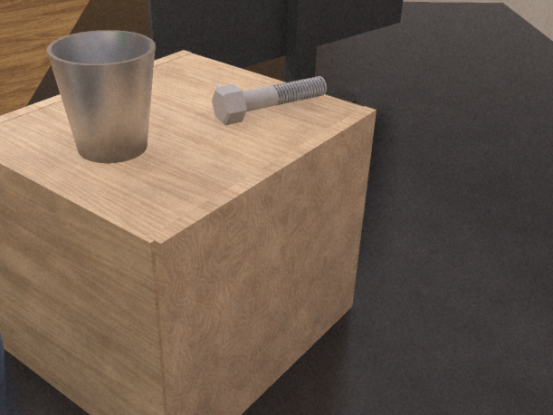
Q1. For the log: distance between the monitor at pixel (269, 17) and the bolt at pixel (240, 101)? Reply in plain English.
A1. The distance of the monitor at pixel (269, 17) from the bolt at pixel (240, 101) is about 60.2 centimetres.

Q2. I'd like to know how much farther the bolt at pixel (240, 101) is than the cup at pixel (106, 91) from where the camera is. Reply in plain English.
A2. The extra depth of the bolt at pixel (240, 101) over the cup at pixel (106, 91) is 10.1 centimetres.

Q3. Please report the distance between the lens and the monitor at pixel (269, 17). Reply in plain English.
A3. In this image, the depth of the monitor at pixel (269, 17) is roughly 116.0 centimetres.

